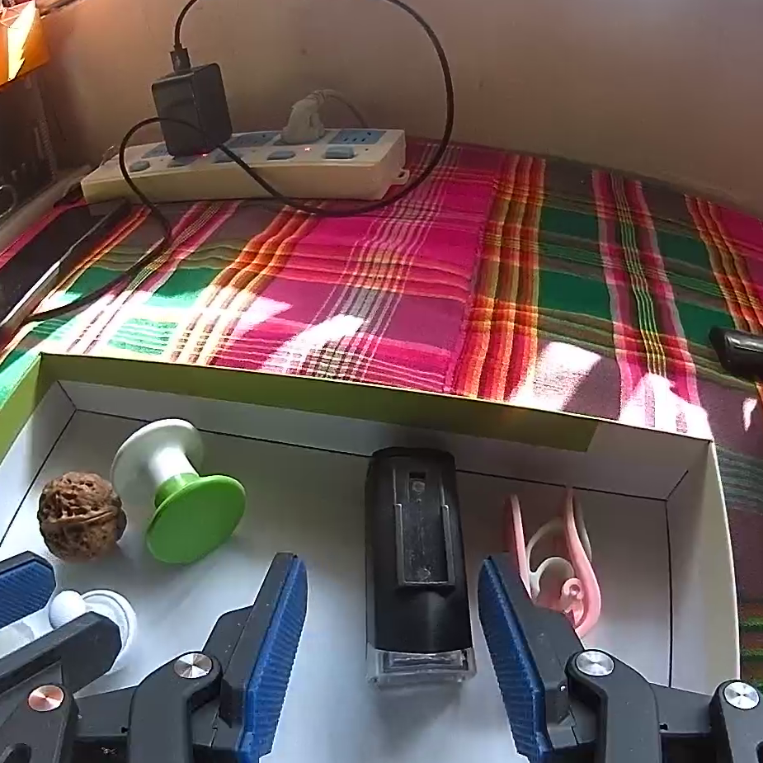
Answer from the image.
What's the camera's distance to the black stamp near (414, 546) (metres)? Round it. approximately 0.13 m
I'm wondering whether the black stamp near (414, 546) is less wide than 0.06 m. yep
